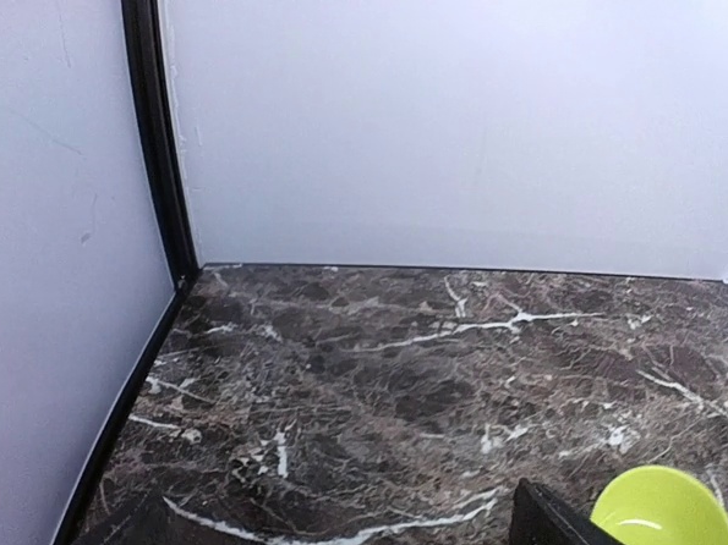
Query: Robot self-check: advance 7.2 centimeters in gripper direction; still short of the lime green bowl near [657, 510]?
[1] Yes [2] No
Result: [2] No
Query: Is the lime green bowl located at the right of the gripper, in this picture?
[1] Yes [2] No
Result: [1] Yes
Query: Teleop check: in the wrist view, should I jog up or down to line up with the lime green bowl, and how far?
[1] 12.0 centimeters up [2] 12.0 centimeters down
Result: [2] 12.0 centimeters down
